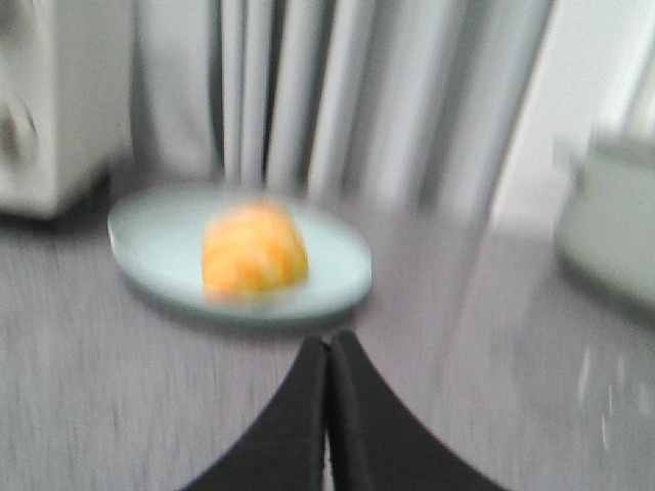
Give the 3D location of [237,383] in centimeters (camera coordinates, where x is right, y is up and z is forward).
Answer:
(-5.3, -8.5, 28.7)

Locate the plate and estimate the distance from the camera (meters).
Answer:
(338, 271), 0.439 meters

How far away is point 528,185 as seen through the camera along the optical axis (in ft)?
2.218

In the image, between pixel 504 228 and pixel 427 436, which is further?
pixel 504 228

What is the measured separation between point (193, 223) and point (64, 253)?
11.3cm

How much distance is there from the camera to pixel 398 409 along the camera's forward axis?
0.263 ft

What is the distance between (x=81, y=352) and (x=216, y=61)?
0.467 metres

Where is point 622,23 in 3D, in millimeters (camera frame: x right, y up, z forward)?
(340, 247, 589)

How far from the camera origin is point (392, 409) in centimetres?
8.0

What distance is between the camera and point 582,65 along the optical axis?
612 mm

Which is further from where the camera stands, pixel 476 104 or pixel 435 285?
pixel 476 104

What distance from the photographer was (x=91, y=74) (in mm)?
410

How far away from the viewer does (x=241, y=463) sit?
6.7 centimetres

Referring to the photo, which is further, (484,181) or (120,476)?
(484,181)

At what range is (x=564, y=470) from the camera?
276mm

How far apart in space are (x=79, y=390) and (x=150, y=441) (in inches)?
2.01

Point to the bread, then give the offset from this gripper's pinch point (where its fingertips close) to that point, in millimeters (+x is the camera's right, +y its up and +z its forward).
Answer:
(255, 250), offset (-56, 21, 248)

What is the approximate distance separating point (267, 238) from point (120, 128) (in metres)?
0.234

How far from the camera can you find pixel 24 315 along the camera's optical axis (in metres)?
0.304
